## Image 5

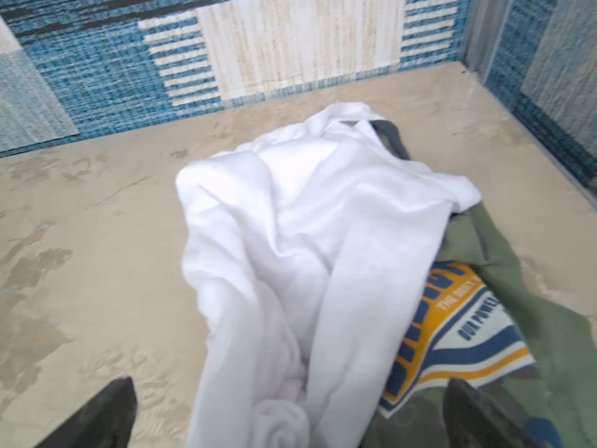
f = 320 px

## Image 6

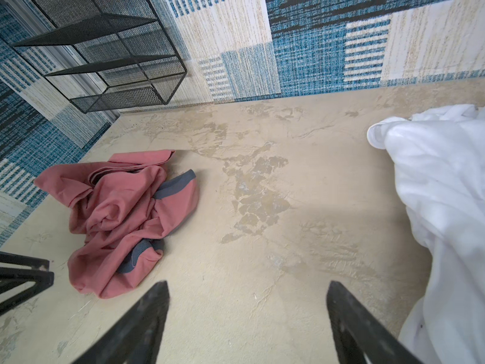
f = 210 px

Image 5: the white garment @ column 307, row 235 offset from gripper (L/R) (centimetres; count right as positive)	1.5
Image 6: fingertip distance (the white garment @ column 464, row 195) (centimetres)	20.5
